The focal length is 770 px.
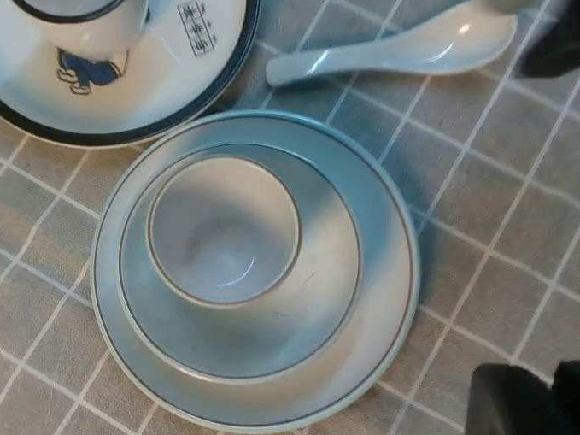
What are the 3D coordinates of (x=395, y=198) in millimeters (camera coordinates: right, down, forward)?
(59, -10, 436)

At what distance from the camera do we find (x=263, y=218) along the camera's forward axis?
382mm

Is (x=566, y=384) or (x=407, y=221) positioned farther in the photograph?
(x=407, y=221)

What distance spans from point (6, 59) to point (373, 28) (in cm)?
22.7

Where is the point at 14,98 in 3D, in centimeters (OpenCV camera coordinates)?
(-16.4, -7.1, 45.1)

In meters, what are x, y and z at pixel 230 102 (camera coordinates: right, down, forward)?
(-0.037, -0.070, 0.472)

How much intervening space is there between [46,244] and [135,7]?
0.15 m

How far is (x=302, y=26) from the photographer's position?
484 millimetres

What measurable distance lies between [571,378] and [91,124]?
383mm

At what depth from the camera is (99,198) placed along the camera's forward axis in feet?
1.49

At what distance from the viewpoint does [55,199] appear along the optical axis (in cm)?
45.5

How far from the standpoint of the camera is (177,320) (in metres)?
0.40

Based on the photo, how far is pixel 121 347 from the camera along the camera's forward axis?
1.351 feet

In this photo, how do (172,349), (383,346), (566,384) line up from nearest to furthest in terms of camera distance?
(566,384) < (172,349) < (383,346)

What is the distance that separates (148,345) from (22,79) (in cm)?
19.4

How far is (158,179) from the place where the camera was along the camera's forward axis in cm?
40.5

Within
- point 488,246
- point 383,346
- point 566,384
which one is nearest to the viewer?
point 566,384

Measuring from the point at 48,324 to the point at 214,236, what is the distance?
123 mm

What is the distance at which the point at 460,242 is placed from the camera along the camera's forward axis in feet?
1.48

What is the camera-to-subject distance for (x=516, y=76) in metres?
0.48

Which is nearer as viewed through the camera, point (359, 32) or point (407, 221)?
point (407, 221)

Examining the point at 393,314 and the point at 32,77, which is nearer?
the point at 393,314

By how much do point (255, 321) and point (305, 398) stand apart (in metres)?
0.05
